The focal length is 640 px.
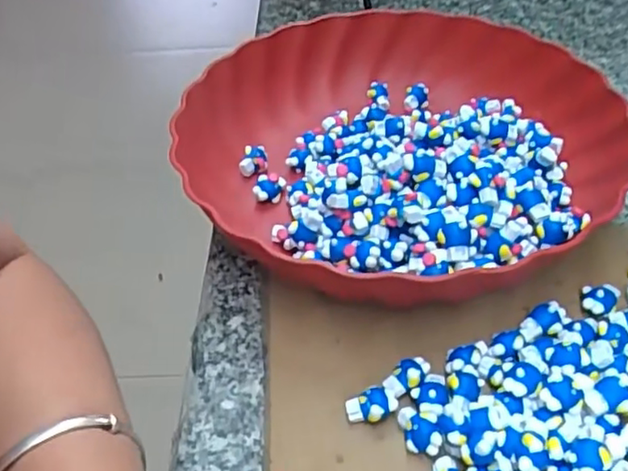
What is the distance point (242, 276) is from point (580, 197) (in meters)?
0.19

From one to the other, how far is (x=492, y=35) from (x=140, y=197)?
1223 millimetres

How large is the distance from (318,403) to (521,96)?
0.25 metres

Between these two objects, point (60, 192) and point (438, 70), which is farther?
point (60, 192)

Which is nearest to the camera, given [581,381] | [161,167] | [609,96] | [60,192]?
[581,381]

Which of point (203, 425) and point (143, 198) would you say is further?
point (143, 198)

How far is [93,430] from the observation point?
226mm

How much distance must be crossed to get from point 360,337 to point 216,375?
71mm

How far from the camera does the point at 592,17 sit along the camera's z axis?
0.57 m

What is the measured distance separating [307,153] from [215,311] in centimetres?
12.3

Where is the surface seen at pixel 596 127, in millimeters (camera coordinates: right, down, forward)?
(160, -61, 364)

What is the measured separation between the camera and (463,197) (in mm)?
312

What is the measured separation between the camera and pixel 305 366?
29.9 centimetres

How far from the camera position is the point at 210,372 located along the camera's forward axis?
0.987 feet

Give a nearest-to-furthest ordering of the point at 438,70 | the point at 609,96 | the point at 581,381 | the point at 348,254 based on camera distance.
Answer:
the point at 581,381 < the point at 348,254 < the point at 609,96 < the point at 438,70

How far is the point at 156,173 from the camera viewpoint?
1.47 metres

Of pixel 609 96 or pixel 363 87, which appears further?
pixel 363 87

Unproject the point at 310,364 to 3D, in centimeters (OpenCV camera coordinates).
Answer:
(-0.2, 6.1, 29.9)

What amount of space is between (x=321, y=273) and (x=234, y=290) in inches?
2.99

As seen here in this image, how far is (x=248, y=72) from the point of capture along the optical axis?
1.344ft

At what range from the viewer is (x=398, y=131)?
38.8 cm

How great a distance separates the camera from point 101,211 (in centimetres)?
159.0

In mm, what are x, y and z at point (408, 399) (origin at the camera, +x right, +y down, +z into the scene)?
(41, 72, 278)
